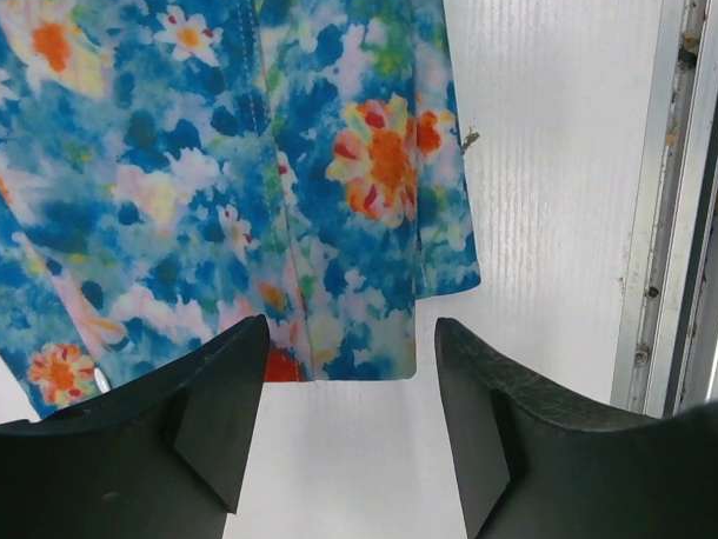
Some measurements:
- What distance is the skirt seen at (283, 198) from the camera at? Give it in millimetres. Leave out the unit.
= 160
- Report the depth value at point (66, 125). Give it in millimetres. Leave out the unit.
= 165
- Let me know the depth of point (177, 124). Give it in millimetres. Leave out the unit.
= 164
